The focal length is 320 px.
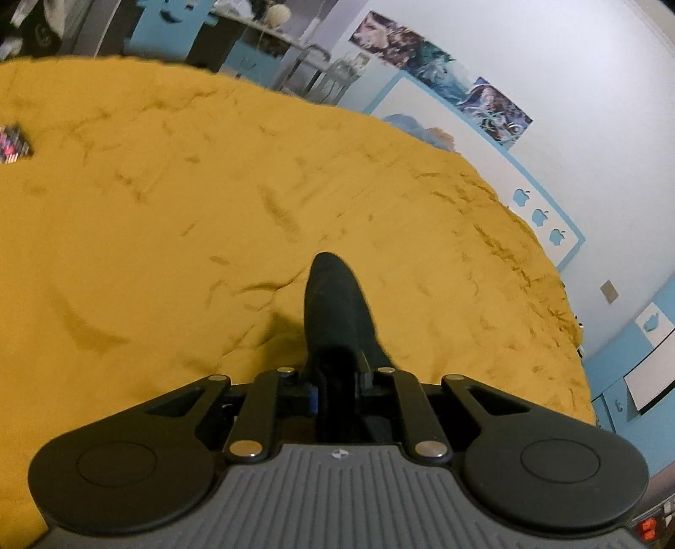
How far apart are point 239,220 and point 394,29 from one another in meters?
1.911

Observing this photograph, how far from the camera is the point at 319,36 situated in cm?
147.0

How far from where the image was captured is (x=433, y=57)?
146.5 cm

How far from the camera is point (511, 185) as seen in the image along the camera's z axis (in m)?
1.572

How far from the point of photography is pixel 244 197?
0.355 metres

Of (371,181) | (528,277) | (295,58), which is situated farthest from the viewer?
(295,58)

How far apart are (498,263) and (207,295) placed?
1035 millimetres

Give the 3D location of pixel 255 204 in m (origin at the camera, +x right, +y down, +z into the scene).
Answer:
(-0.097, -0.091, 0.359)

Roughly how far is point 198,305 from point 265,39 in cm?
184.2

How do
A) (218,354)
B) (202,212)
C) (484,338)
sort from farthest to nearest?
(484,338)
(202,212)
(218,354)

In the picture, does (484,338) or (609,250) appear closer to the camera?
(484,338)

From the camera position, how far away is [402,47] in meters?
1.500

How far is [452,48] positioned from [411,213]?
1.448 meters

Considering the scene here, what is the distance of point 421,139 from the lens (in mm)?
1307

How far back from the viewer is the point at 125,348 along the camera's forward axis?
167 mm

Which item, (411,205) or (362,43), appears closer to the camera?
(411,205)

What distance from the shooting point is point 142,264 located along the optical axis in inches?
8.45

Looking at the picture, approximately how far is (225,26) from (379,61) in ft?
3.155

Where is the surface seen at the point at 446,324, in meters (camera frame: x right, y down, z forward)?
(0.159, 0.061, 0.448)

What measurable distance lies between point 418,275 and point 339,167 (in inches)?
11.60

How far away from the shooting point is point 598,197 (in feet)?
4.560

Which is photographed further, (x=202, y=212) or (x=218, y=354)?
(x=202, y=212)

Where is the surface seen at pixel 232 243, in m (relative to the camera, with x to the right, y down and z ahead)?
(-0.101, -0.037, 0.294)
